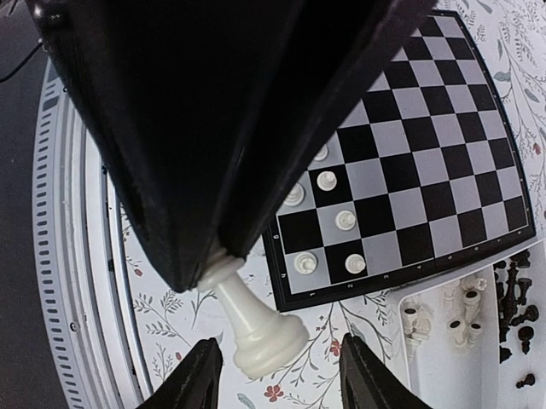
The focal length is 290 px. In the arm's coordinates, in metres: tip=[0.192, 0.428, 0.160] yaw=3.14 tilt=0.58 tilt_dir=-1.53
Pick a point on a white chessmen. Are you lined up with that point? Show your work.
White chessmen: at (270, 338)
Spot straight below the gripper: (282, 292)
Error right in the image ≈ -0.001 m
Error up in the image ≈ 0.017 m (measured parallel to the ground, though from here the point appears below the landing spot)
Image right, in the arm's axes = (cos(yaw), sin(yaw)) = (cos(3.14), sin(3.14)) = (-1.000, 0.002)
Image up, in the arm's axes = (-sin(yaw), cos(yaw)) = (-0.002, -1.000)
Move = error right × image right + error up × image up = -0.001 × (-1.000, 0.002) + 0.017 × (-0.002, -1.000) = (0.001, -0.017) m
New position = tip + move = (0.192, 0.428) + (0.001, -0.017) = (0.193, 0.411) m
Length of the move = √(0.001² + (-0.017)²) = 0.017 m
Lined up (within 0.02 m)? 0.017 < 0.02, so yes
